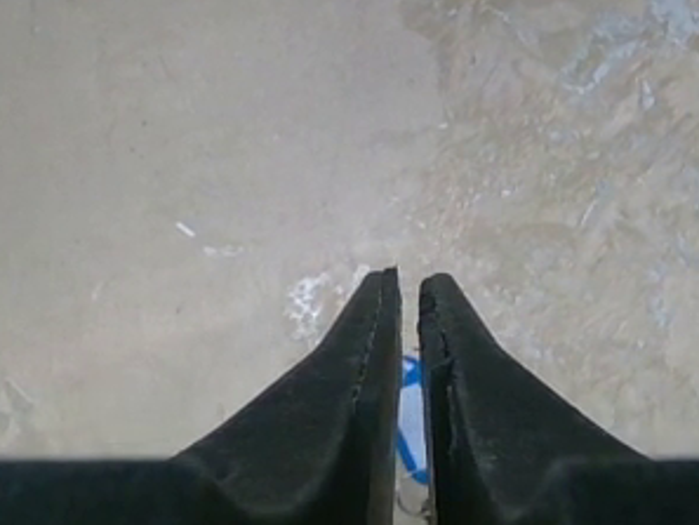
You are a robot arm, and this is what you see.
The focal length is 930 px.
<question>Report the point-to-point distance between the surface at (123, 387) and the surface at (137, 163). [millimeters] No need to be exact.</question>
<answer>94 mm</answer>
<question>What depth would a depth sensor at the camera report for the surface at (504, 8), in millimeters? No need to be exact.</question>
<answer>306 mm</answer>
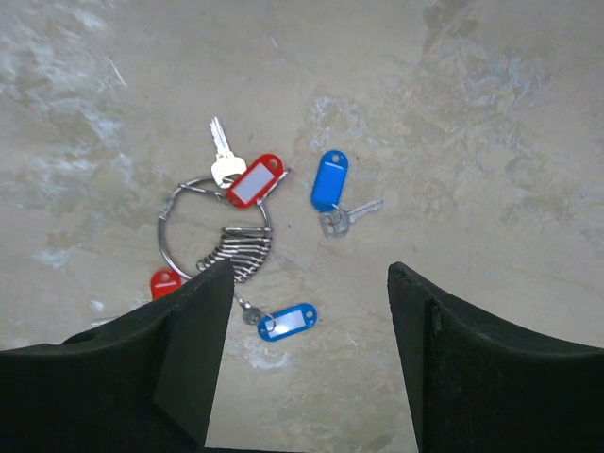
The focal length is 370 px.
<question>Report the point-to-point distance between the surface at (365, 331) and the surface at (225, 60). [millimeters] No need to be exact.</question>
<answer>240 mm</answer>
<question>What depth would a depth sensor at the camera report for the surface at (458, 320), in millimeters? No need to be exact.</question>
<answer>85 mm</answer>
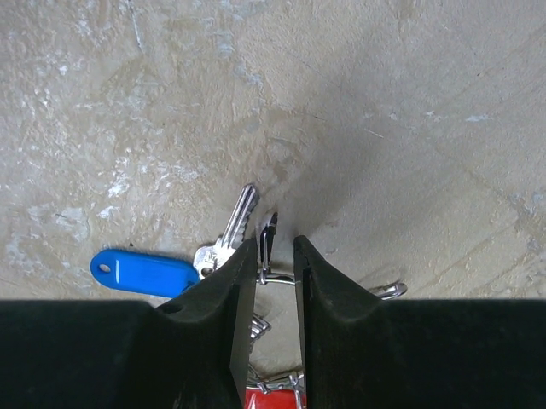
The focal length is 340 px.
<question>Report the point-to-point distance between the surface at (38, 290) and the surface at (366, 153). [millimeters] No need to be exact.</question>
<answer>162 mm</answer>
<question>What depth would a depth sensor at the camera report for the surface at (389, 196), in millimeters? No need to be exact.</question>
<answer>145 mm</answer>
